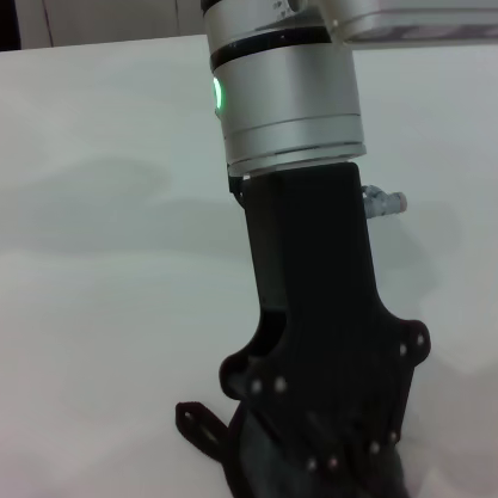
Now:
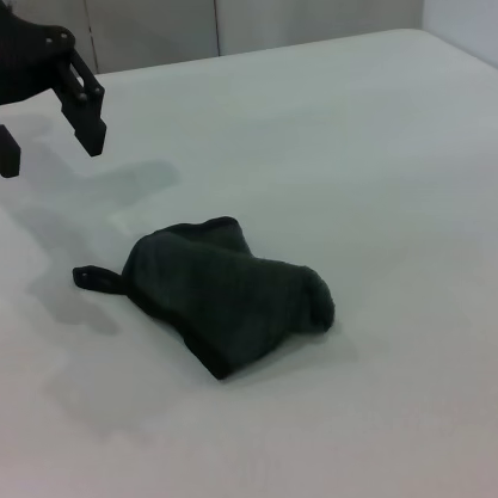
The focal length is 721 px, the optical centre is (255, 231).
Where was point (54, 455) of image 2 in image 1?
[112, 424]
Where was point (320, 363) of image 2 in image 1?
hidden
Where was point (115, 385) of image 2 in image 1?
[172, 361]
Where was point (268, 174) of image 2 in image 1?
hidden
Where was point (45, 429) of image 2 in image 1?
[106, 397]
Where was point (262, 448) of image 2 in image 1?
hidden
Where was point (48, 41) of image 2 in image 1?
moved
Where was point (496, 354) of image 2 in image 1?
out of view
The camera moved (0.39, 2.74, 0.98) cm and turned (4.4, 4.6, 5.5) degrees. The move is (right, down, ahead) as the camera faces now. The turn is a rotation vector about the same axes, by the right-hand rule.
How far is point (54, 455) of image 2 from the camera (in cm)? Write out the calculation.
In image 1: (112, 424)
Lens distortion: small
Without the rotation = (112, 424) rotated by (-4.4, -4.6, -5.5) degrees = (69, 505)
Shift in y = 505 - 455 = 50 px
Pixels from centre = 505 - 231 = 274 px
Depth = (focal length * move down - pixels from centre * move ahead) / shift = (721 * 2.74 - 274 * 0.98) / 50 = (1975.54 - 268.52) / 50 = 1707.02 / 50 = 34.1 cm
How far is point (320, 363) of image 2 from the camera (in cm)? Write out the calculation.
In image 1: hidden, so can't triangulate
Depth by eye: about 38.8 cm
